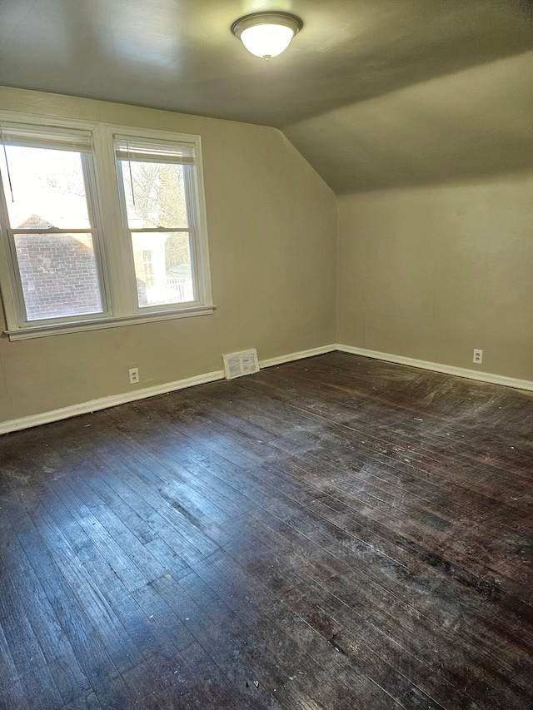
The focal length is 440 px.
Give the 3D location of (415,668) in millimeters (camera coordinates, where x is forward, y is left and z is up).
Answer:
(1443, -491, -1032)

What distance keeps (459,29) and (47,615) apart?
3.36m

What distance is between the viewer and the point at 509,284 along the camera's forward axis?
3.95 meters

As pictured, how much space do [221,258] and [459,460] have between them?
2794mm

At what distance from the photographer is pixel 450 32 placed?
2334 mm

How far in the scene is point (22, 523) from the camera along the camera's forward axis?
2.29m

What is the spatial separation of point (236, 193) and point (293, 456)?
272 centimetres

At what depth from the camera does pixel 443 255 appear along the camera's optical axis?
436cm

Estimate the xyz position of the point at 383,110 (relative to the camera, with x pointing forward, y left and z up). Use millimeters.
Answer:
(3574, -952, 1992)

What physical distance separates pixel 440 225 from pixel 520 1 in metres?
2.40

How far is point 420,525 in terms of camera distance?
2.16 m

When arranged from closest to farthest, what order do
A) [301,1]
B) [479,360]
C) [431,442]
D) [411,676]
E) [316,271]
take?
[411,676] < [301,1] < [431,442] < [479,360] < [316,271]

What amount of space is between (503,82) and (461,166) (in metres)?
1.02

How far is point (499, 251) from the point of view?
3.96 meters

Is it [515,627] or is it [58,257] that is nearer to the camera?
[515,627]

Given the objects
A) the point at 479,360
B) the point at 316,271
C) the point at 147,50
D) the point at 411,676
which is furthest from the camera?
the point at 316,271

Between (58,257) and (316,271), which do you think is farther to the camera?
(316,271)

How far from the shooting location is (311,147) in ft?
14.9

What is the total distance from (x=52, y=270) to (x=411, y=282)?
3.45 m

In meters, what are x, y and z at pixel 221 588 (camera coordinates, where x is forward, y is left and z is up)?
(1.81, 0.19, -0.97)

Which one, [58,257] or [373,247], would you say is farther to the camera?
[373,247]

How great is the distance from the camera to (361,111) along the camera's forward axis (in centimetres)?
367

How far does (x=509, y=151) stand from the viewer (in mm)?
3539
